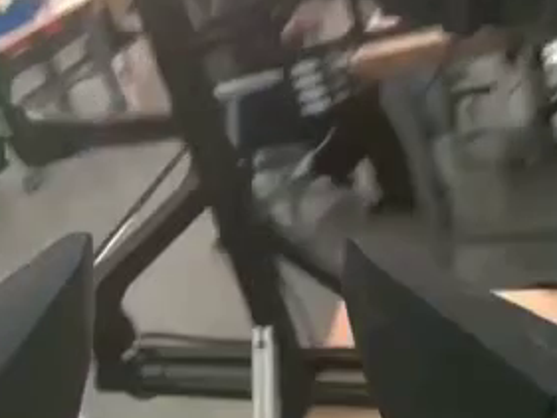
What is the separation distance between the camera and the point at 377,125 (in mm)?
2236

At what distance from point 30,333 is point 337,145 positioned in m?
2.269

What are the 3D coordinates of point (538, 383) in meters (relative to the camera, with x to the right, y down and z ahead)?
(0.024, 0.016, 0.067)

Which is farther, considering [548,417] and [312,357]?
[312,357]

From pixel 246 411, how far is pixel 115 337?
0.185 m

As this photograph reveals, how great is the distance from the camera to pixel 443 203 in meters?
2.105

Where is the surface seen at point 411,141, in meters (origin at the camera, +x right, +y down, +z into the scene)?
(0.384, -0.205, 2.032)

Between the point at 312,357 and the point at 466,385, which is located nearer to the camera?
the point at 466,385

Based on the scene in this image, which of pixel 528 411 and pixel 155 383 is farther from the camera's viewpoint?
pixel 155 383

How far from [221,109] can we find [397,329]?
1.747ft

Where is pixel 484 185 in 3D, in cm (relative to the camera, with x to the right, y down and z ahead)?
(73.2, -9.3, 253.6)

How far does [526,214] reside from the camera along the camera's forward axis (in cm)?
239.1

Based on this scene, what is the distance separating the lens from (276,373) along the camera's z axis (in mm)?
710

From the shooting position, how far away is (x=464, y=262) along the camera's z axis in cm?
225.3

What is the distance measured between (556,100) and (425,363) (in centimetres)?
309.5

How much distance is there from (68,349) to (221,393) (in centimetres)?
73.0

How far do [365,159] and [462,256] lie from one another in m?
0.449

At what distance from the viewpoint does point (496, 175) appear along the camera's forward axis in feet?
8.756

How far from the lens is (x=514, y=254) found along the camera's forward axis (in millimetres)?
2246

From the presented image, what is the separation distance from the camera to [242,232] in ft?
2.166

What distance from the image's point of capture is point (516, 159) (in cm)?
276.3
